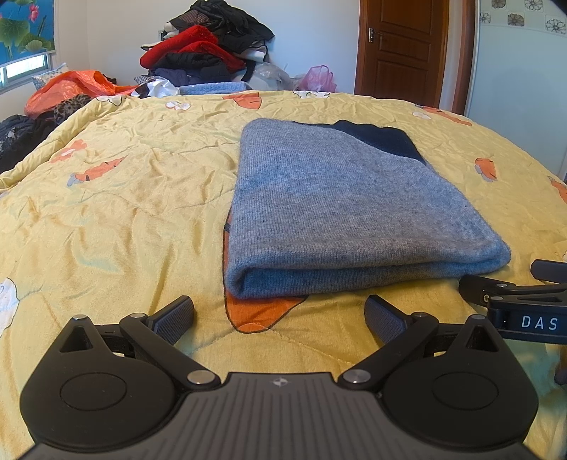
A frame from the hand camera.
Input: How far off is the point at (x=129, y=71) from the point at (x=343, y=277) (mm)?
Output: 2789 mm
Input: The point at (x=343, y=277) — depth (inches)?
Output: 6 in
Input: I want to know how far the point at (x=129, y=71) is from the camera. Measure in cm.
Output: 189 cm
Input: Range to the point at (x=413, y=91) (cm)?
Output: 197 cm
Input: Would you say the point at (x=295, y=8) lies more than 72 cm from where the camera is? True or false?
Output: true
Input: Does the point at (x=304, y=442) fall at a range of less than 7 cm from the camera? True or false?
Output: true
